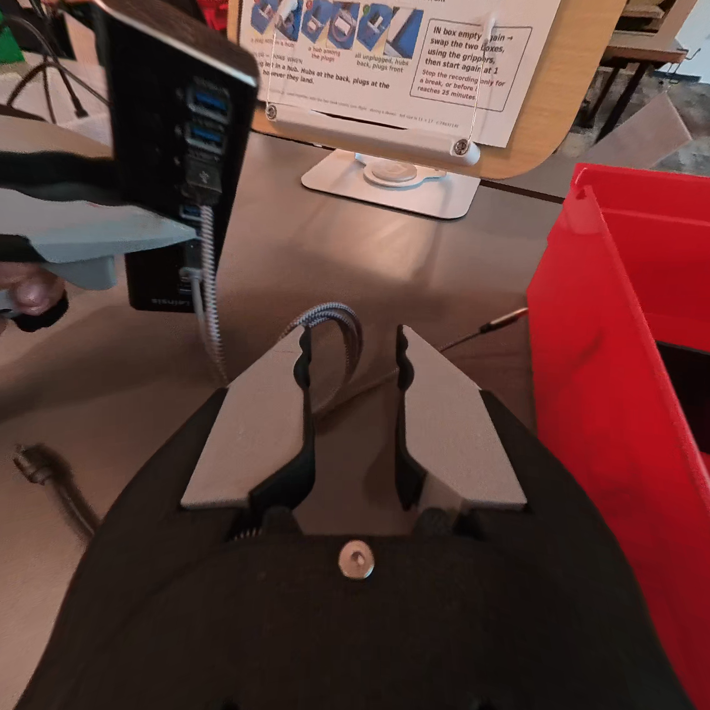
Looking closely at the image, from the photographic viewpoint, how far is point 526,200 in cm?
39.1

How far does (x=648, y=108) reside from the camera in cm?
152.0

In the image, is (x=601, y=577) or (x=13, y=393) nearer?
(x=601, y=577)

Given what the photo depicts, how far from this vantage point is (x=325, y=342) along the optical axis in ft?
0.782

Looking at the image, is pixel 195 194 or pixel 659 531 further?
pixel 195 194

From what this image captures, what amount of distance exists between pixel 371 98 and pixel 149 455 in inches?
13.51

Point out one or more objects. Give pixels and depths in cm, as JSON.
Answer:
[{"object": "stand", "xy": [370, 136], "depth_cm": 27.3}, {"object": "red bin", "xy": [630, 345], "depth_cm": 11.5}]

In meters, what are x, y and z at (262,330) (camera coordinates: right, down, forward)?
(-0.076, -0.020, 0.245)

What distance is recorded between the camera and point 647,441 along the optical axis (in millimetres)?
99

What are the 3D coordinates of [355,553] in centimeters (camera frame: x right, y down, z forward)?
(0.0, 3.5, 5.2)

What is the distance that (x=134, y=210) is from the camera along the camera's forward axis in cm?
14.3

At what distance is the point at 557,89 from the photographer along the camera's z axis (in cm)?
23.6

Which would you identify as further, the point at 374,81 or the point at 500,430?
the point at 374,81

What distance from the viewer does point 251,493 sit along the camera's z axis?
0.208 feet

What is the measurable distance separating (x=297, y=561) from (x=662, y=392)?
120 millimetres

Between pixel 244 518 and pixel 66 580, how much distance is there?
161mm

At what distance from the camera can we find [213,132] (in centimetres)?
12.6

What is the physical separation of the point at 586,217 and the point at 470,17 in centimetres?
20.5
